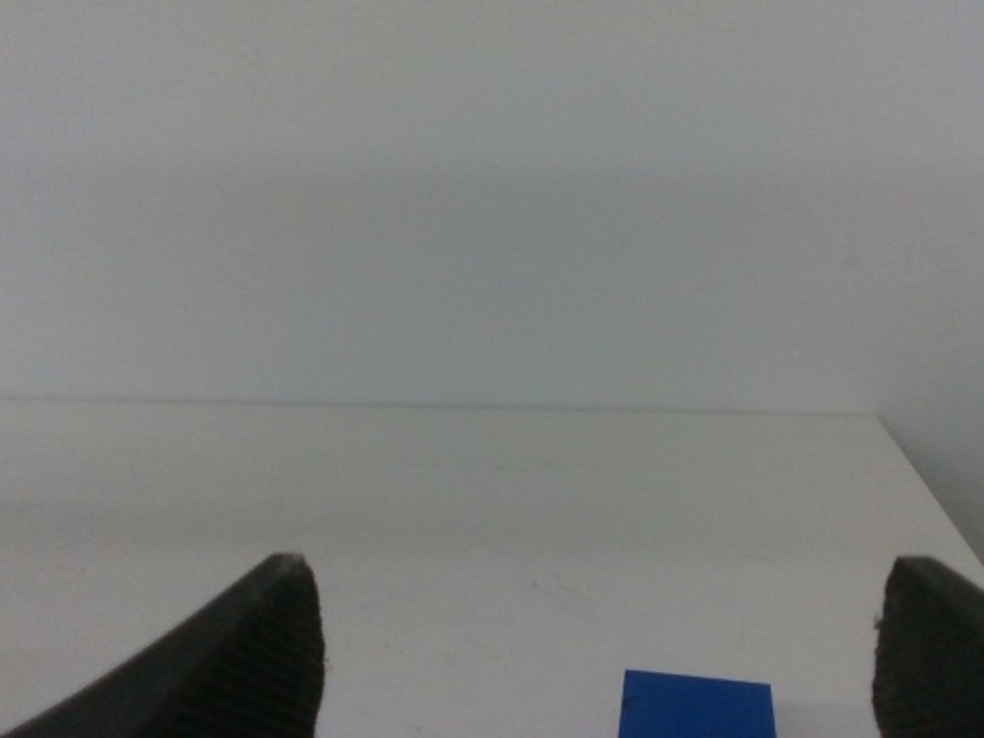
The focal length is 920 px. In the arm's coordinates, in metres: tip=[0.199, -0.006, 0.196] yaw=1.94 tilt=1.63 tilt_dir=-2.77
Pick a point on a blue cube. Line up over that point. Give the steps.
Blue cube: at (698, 704)
Going straight down, the gripper lands: below the image
Offset right in the image: about 0.043 m
Offset up in the image: about 0.177 m
Image right, in the arm's axes = (cos(yaw), sin(yaw)) = (cos(1.94), sin(1.94)) = (-0.361, 0.933)
Image up, in the arm's axes = (-sin(yaw), cos(yaw)) = (-0.933, -0.361)
Move = offset right * image right + offset up * image up = 0.043 * (-0.361, 0.933) + 0.177 * (-0.933, -0.361) = (-0.181, -0.024) m
Goal = tip + move = (0.199, -0.006) + (-0.181, -0.024) = (0.018, -0.030) m
Distance to move = sqrt((-0.181)^2 + (-0.024)^2) = 0.183 m
Lined up before the move (within 0.02 m)? 0.183 >= 0.02, so no
